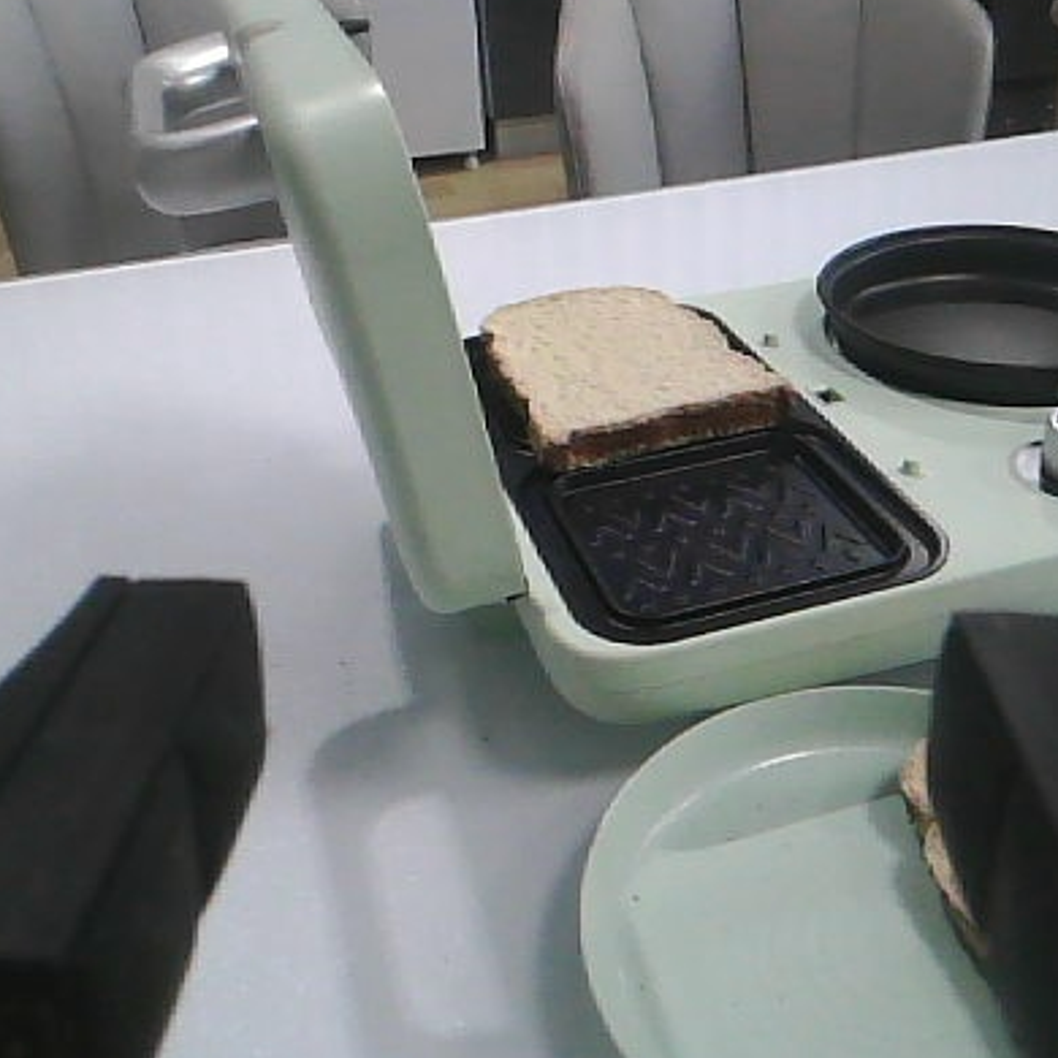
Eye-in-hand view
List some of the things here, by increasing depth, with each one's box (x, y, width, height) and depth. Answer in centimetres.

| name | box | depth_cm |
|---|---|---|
| toasted bread slice | [898, 738, 89, 222] | 43.2 |
| toasted bread slice | [483, 288, 309, 184] | 55.1 |

